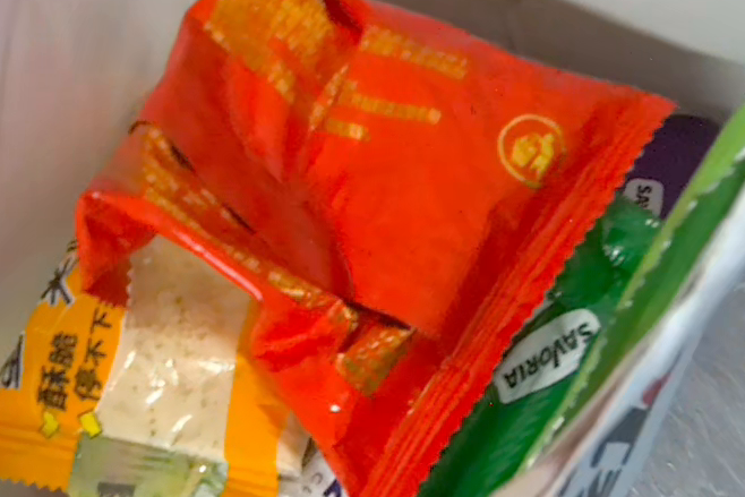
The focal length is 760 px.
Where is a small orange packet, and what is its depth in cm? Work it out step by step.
Pixel: (385, 172)
Edges: (164, 76), (526, 317)
Size in the image = √((526 - 164)² + (317 - 76)²) = 435 px
Physical size ≈ 7.4 cm
Distance = focal length × physical size / size in the image = 760 × 7.4 / 435 = 12.9 cm
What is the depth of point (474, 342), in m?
0.123
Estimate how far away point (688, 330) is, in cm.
8.1
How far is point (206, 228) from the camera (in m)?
0.125
